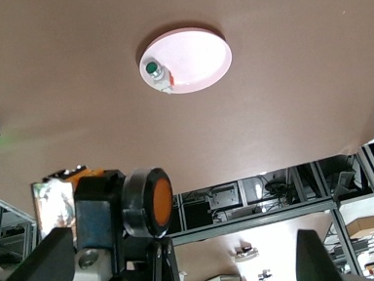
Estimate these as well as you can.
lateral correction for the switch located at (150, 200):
Left.
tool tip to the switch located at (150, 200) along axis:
10 centimetres.
